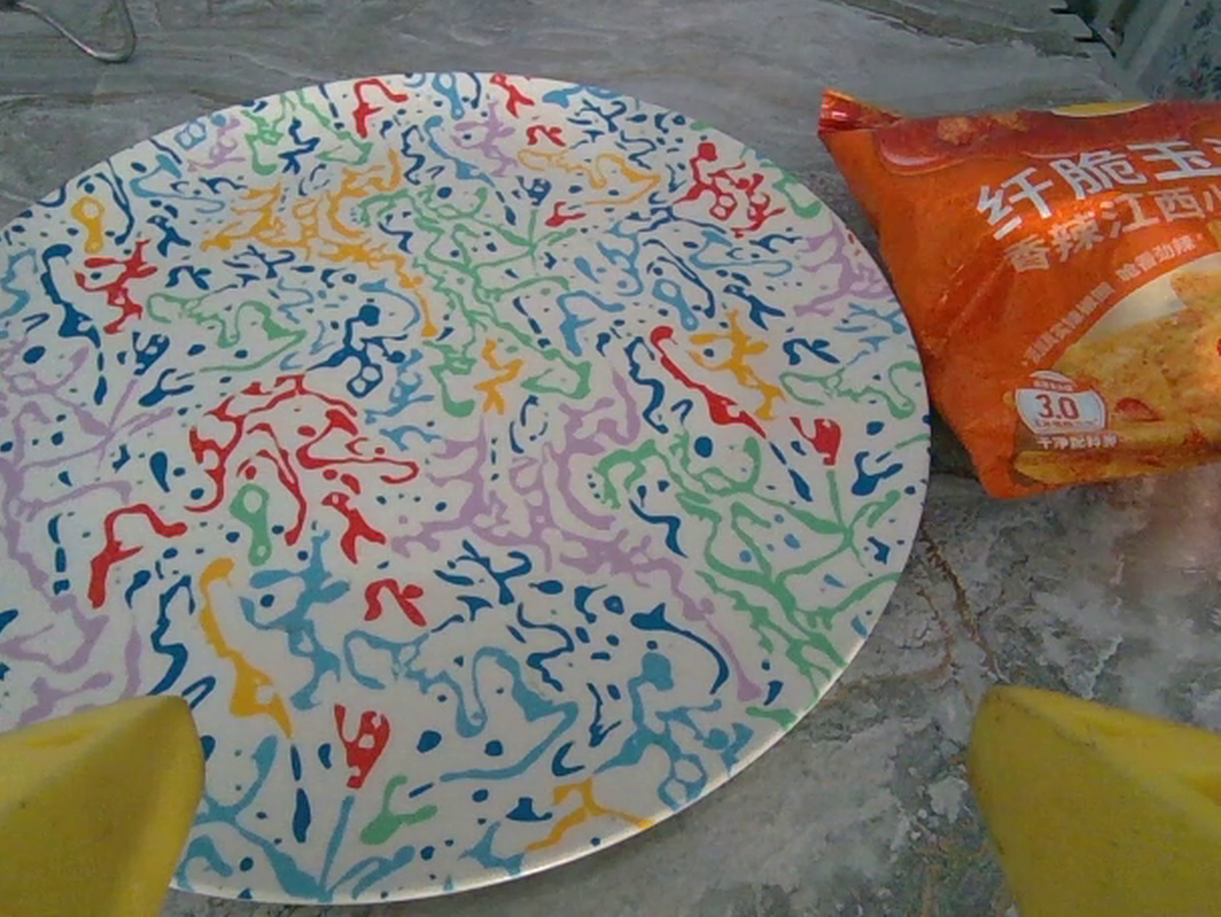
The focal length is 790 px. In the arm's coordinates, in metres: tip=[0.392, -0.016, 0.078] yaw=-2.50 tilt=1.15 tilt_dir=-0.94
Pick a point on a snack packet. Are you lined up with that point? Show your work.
Snack packet: at (1052, 236)
Going straight down, the gripper lands at: (582, 837)
Gap right in the image ~ 0.111 m
Gap up in the image ~ 0.119 m
Image right, in the arm's axes = (cos(yaw), sin(yaw)) = (cos(-2.50), sin(-2.50)) = (-0.801, -0.598)
Image up, in the arm's axes = (-sin(yaw), cos(yaw)) = (0.598, -0.801)
Move = gap right * image right + gap up * image up = 0.111 * (-0.801, -0.598) + 0.119 * (0.598, -0.801) = (-0.018, -0.162) m
Goal = tip + move = (0.392, -0.016) + (-0.018, -0.162) = (0.374, -0.178) m
Distance to move = sqrt((-0.018)**2 + (-0.162)**2) = 0.163 m
Lined up (within 0.02 m)? 0.163 >= 0.02, so no
